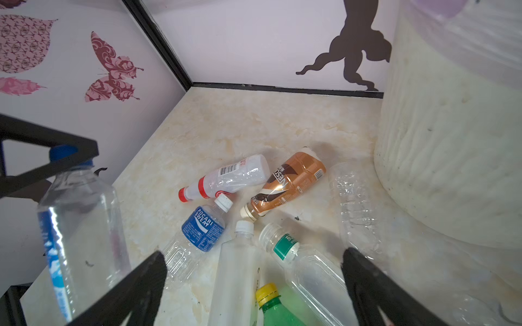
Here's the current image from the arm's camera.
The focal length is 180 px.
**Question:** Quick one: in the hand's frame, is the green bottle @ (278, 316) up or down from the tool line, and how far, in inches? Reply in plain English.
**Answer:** The up/down move of the end effector in its own frame that lines it up with the green bottle @ (278, 316) is 7.1 inches down.

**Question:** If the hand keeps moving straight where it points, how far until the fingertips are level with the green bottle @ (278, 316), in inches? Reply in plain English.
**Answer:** The forward distance from the fingertips along the gripper's axis to the green bottle @ (278, 316) is 2.2 inches.

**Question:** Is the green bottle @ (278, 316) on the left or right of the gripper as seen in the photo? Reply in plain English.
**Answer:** In this image, the green bottle @ (278, 316) sits on the gripper's right.

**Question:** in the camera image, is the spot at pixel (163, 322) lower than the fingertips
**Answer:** Yes.

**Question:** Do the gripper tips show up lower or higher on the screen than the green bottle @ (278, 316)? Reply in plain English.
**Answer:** The gripper tips are higher in the image.

